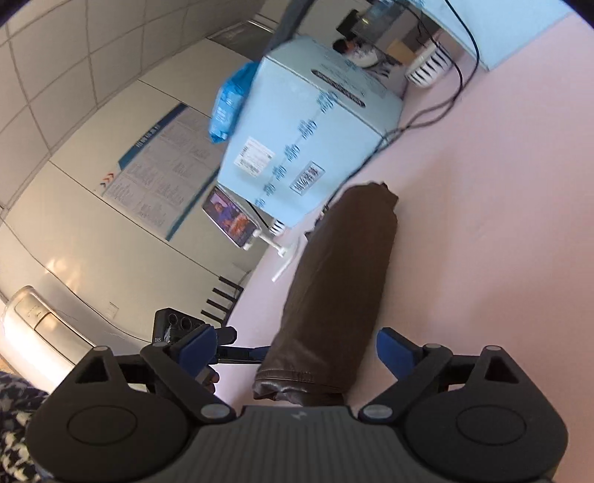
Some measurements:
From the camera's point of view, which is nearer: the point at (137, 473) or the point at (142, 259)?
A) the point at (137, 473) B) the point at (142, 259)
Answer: A
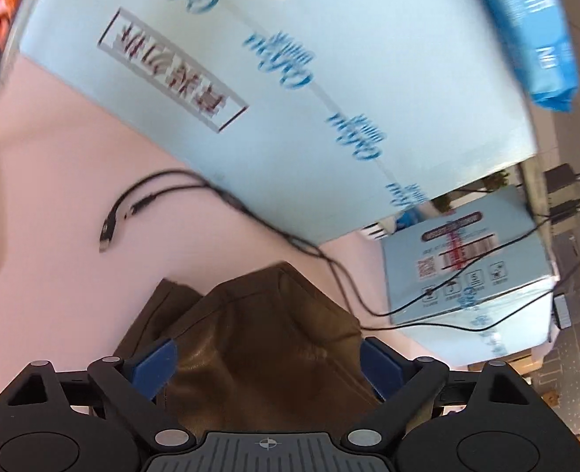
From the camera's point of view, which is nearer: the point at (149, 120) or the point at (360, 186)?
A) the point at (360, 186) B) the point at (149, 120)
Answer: B
